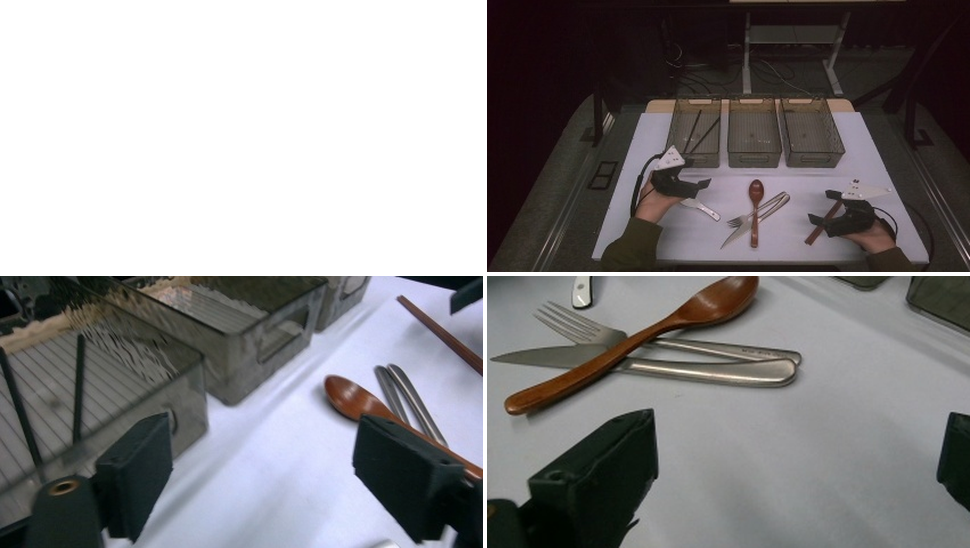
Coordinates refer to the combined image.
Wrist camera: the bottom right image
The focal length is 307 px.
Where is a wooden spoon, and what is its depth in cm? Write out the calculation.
Position in the image: (681, 317)
Endpoints: (505, 409), (756, 283)
Size in the image = sqrt((756 - 505)^2 + (409 - 283)^2) = 281 px
Real size ≈ 17.6 cm
Depth = focal length * real size / size in the image = 307 * 17.6 / 281 = 19.2 cm
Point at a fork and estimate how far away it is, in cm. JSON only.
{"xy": [700, 348], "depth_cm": 20.1}
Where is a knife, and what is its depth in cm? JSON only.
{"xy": [643, 366], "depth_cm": 19.6}
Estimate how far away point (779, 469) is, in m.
0.146
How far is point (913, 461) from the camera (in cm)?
14.0
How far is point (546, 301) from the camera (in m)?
0.276
